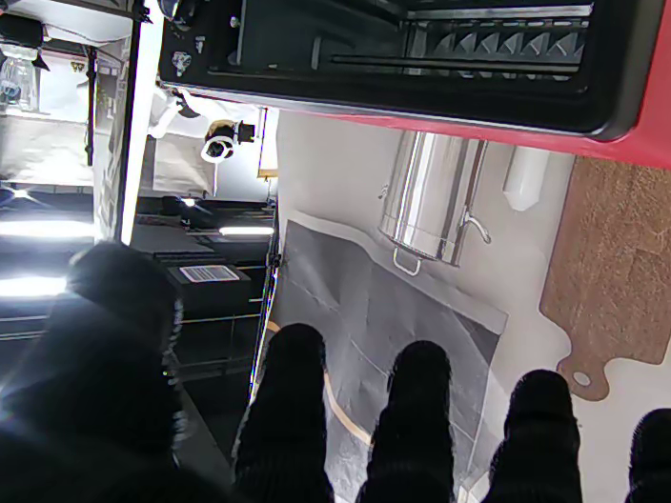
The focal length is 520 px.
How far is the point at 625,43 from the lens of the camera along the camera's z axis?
14.7 centimetres

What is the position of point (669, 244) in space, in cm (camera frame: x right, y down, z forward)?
(31.7, -0.6, 45.3)

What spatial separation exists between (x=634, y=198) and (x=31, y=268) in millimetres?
3964

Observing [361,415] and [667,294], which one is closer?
[667,294]

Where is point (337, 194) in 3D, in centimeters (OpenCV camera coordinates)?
(0.7, -9.9, 91.4)

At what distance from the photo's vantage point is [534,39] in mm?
344

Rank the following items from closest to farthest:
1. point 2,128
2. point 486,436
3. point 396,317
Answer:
point 486,436
point 396,317
point 2,128

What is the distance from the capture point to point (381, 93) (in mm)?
232

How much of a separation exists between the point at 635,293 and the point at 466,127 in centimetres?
38.2

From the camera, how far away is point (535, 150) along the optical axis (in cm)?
57.3

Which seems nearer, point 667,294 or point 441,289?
point 667,294

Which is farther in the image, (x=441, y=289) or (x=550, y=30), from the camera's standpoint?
(x=441, y=289)

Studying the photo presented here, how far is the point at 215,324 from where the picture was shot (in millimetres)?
4099

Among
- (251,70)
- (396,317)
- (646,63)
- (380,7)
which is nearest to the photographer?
(646,63)

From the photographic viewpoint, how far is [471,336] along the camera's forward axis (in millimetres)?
655

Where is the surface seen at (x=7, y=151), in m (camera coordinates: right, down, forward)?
(-1.746, -0.545, 3.083)

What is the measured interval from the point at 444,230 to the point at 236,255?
145.73 inches

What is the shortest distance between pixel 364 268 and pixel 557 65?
22.03 inches

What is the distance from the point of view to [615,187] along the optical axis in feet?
1.619

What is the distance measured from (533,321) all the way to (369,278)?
31.4cm

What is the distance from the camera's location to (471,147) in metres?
0.655

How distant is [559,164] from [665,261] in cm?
15.6

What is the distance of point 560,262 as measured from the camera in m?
0.544
